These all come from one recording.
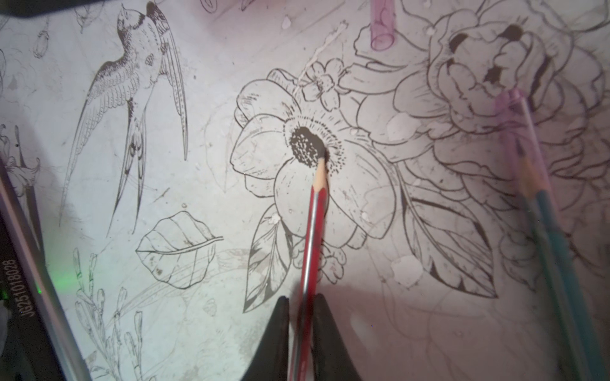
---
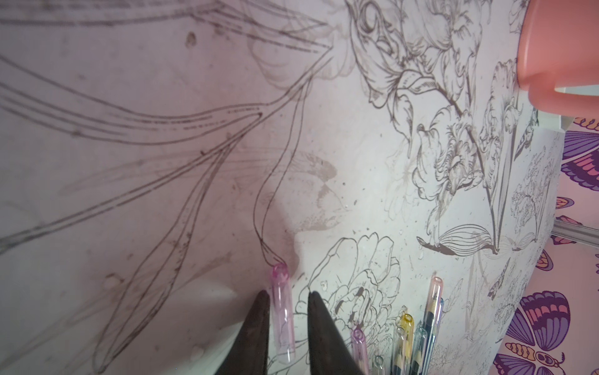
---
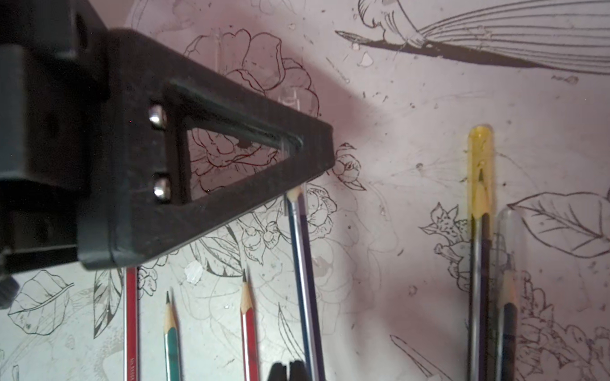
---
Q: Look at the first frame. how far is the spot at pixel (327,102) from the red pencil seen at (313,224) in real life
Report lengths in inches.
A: 2.2 inches
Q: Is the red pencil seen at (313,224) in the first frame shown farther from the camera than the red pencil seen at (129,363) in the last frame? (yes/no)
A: No
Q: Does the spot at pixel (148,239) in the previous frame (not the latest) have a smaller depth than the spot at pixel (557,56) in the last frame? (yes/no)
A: Yes
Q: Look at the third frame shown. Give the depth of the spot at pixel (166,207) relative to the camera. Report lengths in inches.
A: 3.4 inches
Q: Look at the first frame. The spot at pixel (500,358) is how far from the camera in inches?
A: 3.1 inches
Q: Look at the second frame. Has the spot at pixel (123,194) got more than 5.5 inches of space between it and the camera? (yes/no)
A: No
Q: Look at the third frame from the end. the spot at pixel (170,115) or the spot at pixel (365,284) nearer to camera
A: The spot at pixel (365,284)
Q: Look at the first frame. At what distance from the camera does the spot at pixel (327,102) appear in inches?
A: 4.1 inches
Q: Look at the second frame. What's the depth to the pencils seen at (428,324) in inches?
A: 8.1 inches
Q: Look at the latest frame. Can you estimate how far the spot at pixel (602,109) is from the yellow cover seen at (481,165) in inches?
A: 2.1 inches
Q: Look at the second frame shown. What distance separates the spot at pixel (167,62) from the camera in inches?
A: 2.3 inches
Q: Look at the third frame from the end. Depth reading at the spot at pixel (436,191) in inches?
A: 3.5 inches
